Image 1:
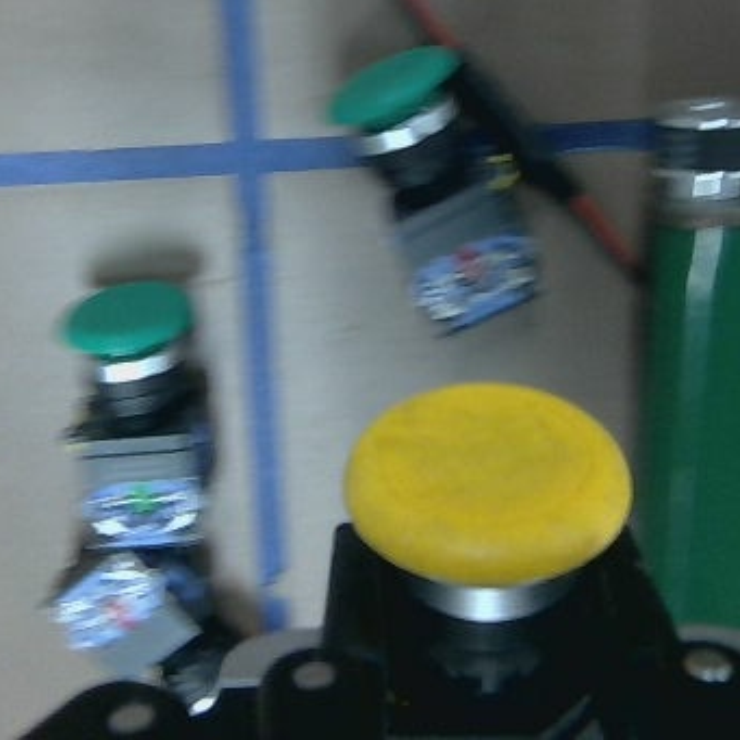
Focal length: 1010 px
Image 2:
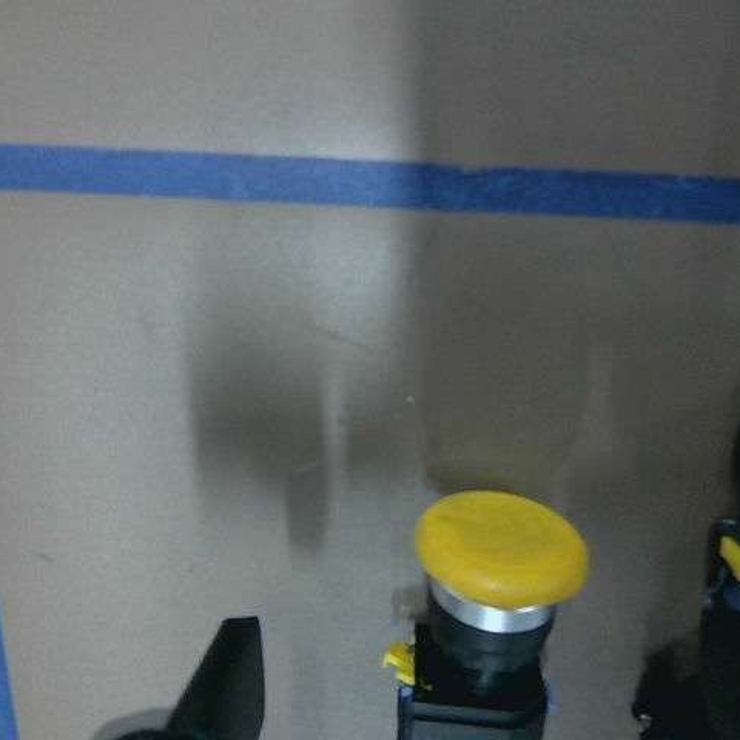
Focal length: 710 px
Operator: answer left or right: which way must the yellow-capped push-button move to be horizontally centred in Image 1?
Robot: Left.
